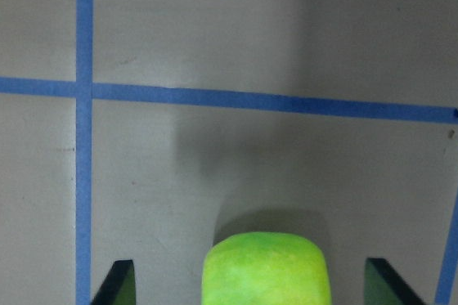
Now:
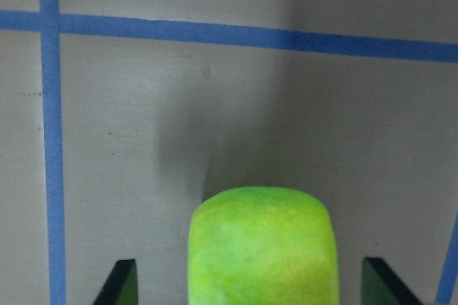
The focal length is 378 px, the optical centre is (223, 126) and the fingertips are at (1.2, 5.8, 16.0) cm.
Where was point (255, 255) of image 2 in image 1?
[259, 296]
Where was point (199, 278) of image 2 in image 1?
out of view
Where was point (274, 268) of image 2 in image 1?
out of view
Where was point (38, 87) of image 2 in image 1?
[72, 144]
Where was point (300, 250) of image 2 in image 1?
[298, 292]
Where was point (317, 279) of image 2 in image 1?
out of view
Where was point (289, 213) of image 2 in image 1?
[289, 258]
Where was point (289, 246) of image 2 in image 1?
[288, 288]
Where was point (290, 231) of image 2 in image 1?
[290, 275]
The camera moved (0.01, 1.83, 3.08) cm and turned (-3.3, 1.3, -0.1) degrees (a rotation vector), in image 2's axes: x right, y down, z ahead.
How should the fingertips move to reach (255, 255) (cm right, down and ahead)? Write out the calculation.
In image 1: (259, 296)
Lens distortion: small
With the camera's turn undone = (259, 296) rotated by (3.3, -1.3, 0.1) degrees = (249, 270)
Parallax in y = 270 - 255 = 15 px
Pixels from centre = 270 - 126 = 144 px
Depth = (focal length · move down - pixels from centre · move ahead) / parallax = (378 · 1.83 - 144 · 3.08) / 15 = (691.74 - 443.52) / 15 = 248.22 / 15 = 16.5 cm
Right of the camera = (x - centre x) · depth / focal length = (255 - 223) · 16.5 / 378 = 1.4 cm
Down from the camera = (y - centre y) · depth / focal length = (255 - 126) · 16.5 / 378 = 5.6 cm
Offset = (right, down, depth) - fingertips = (1.4, 5.6, 16.5) - (1.2, 5.8, 16.0) = (0.2, -0.2, 0.5) cm
Would the fingertips close on that exact spot? yes
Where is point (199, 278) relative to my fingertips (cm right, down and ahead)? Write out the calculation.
In image 1: out of view, so can't triangulate
Depth ≈ 16.5 cm
Right of the camera = (x - centre x) · depth / focal length = (199 - 223) · 16.5 / 378 = -1.0 cm
Down from the camera = (y - centre y) · depth / focal length = (278 - 126) · 16.5 / 378 = 6.6 cm
Offset = (right, down, depth) - fingertips = (-1.0, 6.6, 16.5) - (1.2, 5.8, 16.0) = (-2.2, 0.8, 0.5) cm
Would the fingertips close on that exact spot? maybe
